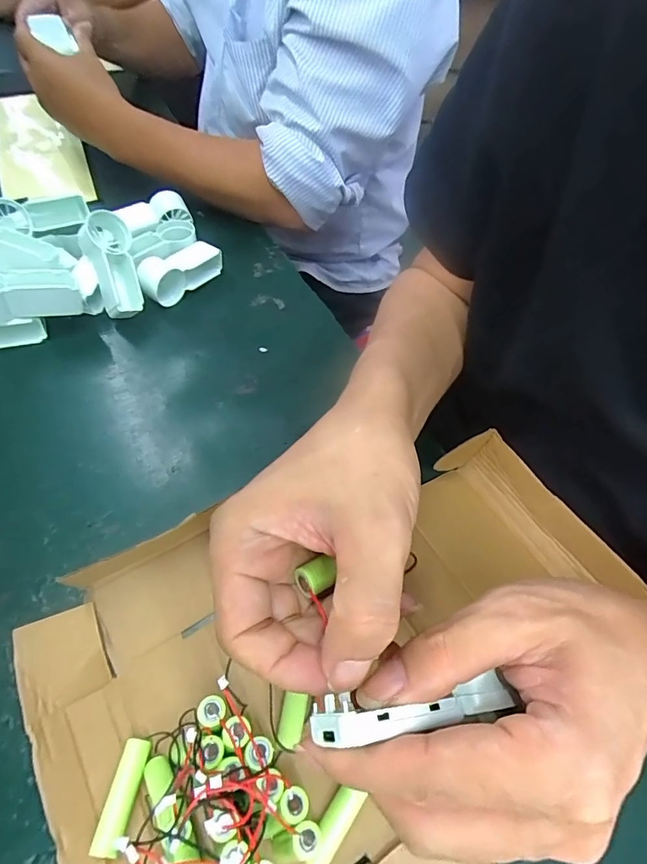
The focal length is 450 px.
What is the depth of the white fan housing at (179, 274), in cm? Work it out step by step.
Edges: (140, 287), (222, 261)
True size ≈ 8.8 cm
Size in the image = √((222 − 140)² + (287 − 261)²) = 86 px
Distance = focal length × true size / size in the image = 450 × 8.8 / 86 = 46.0 cm
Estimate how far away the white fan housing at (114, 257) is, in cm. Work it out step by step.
Edges: (93, 211), (135, 314)
True size ≈ 10.7 cm
Size in the image = √((135 − 93)² + (314 − 211)²) = 111 px
Distance = focal length × true size / size in the image = 450 × 10.7 / 111 = 43.4 cm
